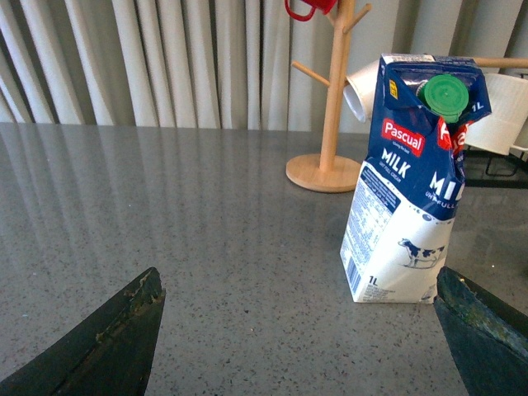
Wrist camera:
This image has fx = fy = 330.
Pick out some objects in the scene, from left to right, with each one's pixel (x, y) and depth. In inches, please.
1. white curtain: [203, 63], 25.9 in
2. wooden mug tree: [325, 172], 20.3 in
3. white mug: [359, 94], 17.2 in
4. blue and white milk carton: [407, 193], 9.5 in
5. black wire rack: [483, 168], 21.9 in
6. white mug: [497, 133], 17.7 in

